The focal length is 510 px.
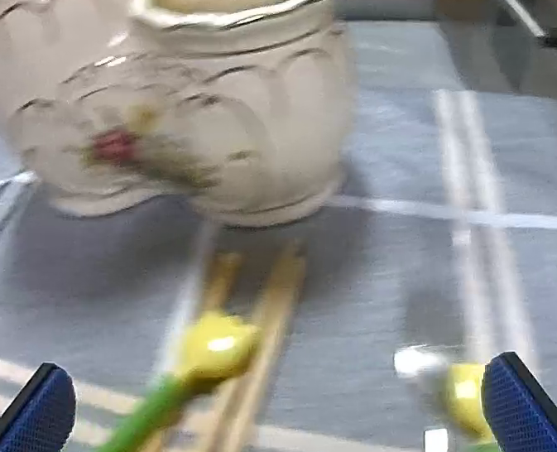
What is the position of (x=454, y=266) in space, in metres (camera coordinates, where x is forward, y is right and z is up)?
(0.195, 0.070, -0.016)

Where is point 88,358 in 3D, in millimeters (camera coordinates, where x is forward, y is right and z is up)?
(181, -73, -50)

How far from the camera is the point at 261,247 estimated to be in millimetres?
215

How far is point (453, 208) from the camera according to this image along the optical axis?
0.22 meters

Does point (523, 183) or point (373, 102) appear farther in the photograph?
point (373, 102)

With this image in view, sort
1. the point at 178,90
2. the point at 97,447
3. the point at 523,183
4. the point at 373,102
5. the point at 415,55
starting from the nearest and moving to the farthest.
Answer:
the point at 97,447
the point at 178,90
the point at 523,183
the point at 373,102
the point at 415,55

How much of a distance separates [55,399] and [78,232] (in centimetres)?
14.7

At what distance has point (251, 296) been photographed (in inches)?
7.73

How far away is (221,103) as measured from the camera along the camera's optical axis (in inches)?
6.76

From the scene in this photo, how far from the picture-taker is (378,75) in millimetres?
1323

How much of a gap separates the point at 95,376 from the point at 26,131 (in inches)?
4.10

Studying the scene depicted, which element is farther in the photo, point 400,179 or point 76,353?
point 400,179

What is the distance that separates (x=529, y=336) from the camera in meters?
0.17

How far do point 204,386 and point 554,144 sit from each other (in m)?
0.21

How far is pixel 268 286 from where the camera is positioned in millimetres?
198

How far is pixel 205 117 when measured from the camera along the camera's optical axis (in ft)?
0.58

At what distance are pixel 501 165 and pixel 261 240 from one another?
4.87 inches

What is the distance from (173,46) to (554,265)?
0.560 ft

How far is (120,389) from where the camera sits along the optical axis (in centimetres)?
17.0

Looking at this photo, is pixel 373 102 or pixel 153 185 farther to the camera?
pixel 373 102

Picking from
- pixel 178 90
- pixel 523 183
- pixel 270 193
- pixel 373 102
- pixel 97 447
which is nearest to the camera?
pixel 97 447

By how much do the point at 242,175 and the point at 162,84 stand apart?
0.04 meters

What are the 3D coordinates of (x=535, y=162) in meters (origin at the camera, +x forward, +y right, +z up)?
(0.236, 0.131, 0.032)
